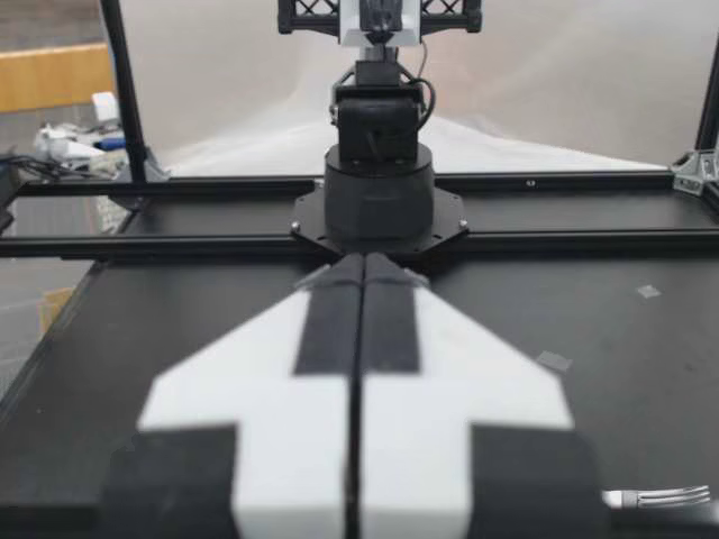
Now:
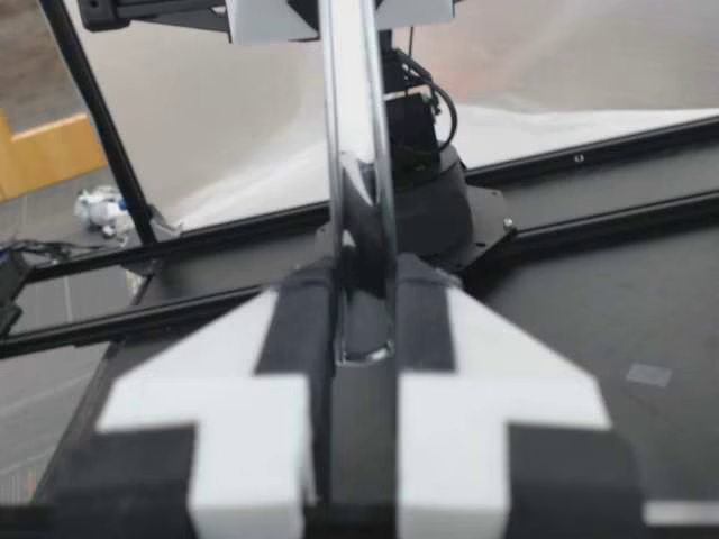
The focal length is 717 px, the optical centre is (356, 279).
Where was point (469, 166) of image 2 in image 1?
[437, 171]
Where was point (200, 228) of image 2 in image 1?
[187, 177]
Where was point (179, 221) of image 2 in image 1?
[168, 167]
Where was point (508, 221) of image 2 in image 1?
[463, 222]
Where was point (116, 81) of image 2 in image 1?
[140, 29]
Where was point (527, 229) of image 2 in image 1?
[478, 232]
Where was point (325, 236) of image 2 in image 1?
[304, 206]
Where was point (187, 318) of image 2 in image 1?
[168, 252]
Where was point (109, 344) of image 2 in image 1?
[93, 262]
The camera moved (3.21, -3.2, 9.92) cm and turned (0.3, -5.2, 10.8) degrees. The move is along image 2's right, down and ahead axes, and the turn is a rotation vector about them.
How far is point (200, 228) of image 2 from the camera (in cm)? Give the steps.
Match in image 1: (187, 177)
Lens distortion: small
With the camera's turn undone = (187, 177) rotated by (-0.3, 5.2, -10.8) degrees = (239, 209)
Disparity in x = 239 - 200 = 39 px
Pixels from centre = 239 - 356 = -117 px
Depth = (focal length * move right - pixels from centre * move ahead) / disparity = (717 * 3.21 - (-117) * 9.92) / 39 = (2301.57 - (-1160.64)) / 39 = 3462.21 / 39 = 88.8 cm
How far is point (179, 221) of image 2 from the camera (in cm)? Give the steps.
Match in image 1: (168, 167)
Lens distortion: small
With the camera's turn undone = (168, 167) rotated by (-0.3, 5.2, -10.8) degrees = (219, 203)
Disparity in x = 219 - 179 = 40 px
Pixels from centre = 219 - 356 = -137 px
Depth = (focal length * move right - pixels from centre * move ahead) / disparity = (717 * 3.21 - (-137) * 9.92) / 40 = (2301.57 - (-1359.04)) / 40 = 3660.61 / 40 = 91.5 cm
